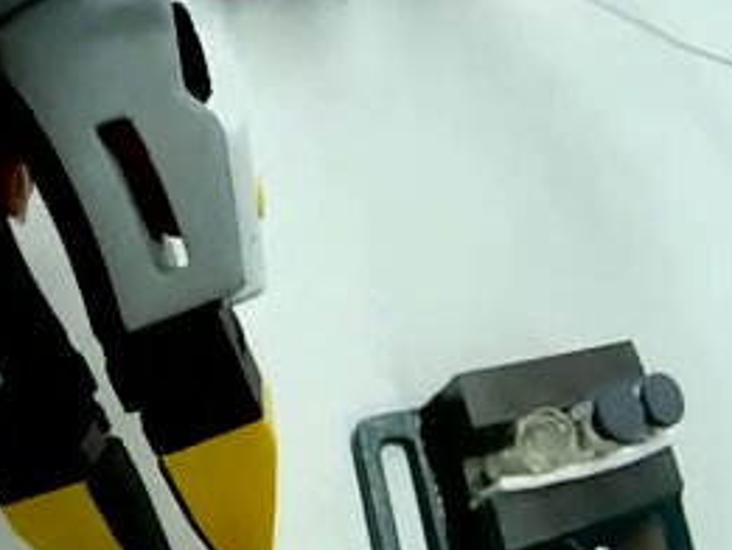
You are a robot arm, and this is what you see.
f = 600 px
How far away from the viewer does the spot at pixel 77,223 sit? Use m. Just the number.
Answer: 0.088
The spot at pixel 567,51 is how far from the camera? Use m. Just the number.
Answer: 0.412
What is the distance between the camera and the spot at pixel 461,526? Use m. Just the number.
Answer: 0.193
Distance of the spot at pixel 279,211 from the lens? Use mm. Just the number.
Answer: 275
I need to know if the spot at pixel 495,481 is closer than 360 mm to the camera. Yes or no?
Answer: yes
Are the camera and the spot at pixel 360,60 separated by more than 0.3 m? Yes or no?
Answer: yes
